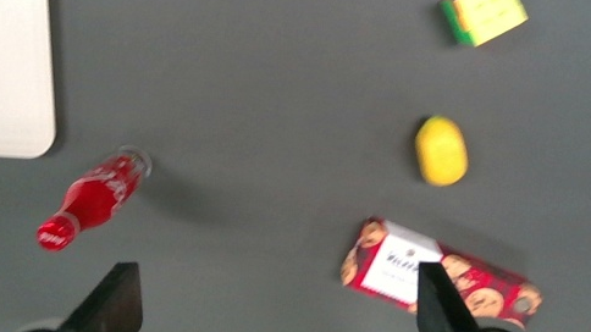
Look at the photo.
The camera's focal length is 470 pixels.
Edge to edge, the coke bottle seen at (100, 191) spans 51 millimeters.
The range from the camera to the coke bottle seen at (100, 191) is 476 millimeters.
